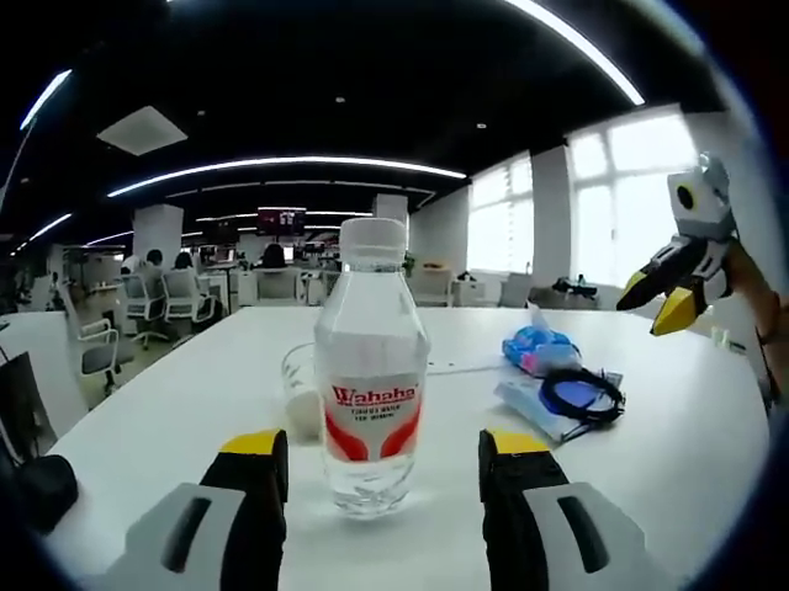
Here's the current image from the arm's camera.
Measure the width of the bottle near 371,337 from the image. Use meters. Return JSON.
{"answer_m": 0.050}
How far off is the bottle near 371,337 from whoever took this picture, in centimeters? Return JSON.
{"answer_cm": 10.7}
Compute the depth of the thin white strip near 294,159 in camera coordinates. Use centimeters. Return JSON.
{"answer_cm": 352.2}
